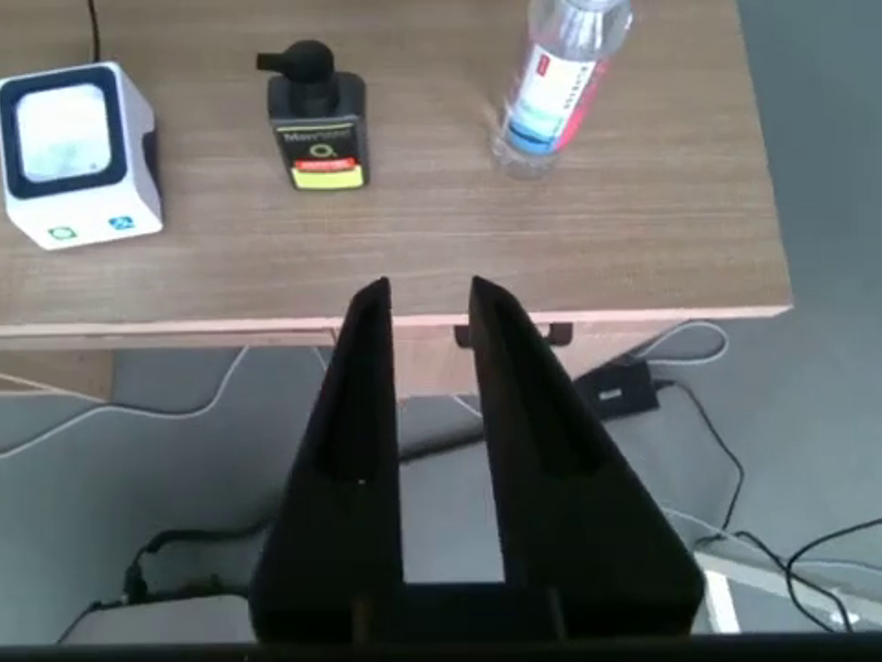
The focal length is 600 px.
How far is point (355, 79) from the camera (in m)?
0.40
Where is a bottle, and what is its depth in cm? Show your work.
Position in the image: (316, 92)
Endpoints: (273, 127), (364, 106)
Size in the image = √((364 − 273)² + (127 − 106)²) = 93 px
Actual size ≈ 6.1 cm
Depth = focal length × actual size / size in the image = 600 × 6.1 / 93 = 39.4 cm
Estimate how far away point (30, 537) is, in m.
1.15
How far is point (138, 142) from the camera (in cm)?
44.4
